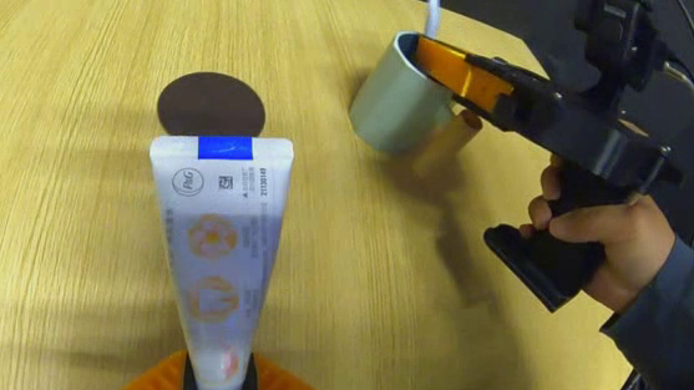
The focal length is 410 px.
Let me know the depth of pixel (x=487, y=378).
(a) 290 mm
(b) 163 mm
Answer: a
Pixel (x=123, y=223) vs the pale green cup located at (x=401, y=104), which is nearer the lens?
(a) pixel (x=123, y=223)
(b) the pale green cup located at (x=401, y=104)
Answer: a
Could you estimate how much farther pixel (x=400, y=147) is from the camera than the dark round coaster located at (x=209, y=104)?
(a) 31 mm
(b) 54 mm
Answer: b
Q: distance between the dark round coaster located at (x=209, y=104) and the pale green cup located at (x=401, y=104)?
(a) 70 mm
(b) 33 mm
(c) 148 mm
Answer: c
